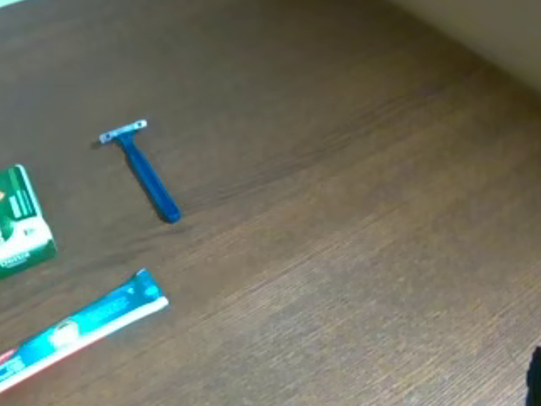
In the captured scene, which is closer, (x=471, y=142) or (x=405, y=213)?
(x=405, y=213)

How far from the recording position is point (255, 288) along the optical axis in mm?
402

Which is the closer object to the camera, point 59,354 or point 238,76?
point 59,354

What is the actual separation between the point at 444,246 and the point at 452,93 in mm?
193

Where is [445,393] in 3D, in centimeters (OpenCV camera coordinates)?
(11.1, 12.1, 35.9)

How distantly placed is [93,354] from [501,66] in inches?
19.18

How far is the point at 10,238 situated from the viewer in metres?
0.391

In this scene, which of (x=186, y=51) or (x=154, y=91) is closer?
(x=154, y=91)

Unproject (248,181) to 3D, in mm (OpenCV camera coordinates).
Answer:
(-19, -19, 469)

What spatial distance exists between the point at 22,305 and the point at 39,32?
0.359 metres

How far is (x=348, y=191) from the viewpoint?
1.526 ft

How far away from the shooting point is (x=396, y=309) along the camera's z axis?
15.57 inches

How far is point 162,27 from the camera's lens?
0.615 meters

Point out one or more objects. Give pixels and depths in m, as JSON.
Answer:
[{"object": "blue razor", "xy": [145, 170], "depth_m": 0.465}, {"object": "green soap packet", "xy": [5, 223], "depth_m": 0.398}, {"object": "toothpaste tube", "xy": [69, 334], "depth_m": 0.356}]

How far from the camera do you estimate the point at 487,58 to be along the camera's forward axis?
591 millimetres

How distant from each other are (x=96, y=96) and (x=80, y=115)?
0.030 meters

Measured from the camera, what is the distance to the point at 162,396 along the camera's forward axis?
35.0 centimetres

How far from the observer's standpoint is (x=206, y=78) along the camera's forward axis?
55.7 centimetres
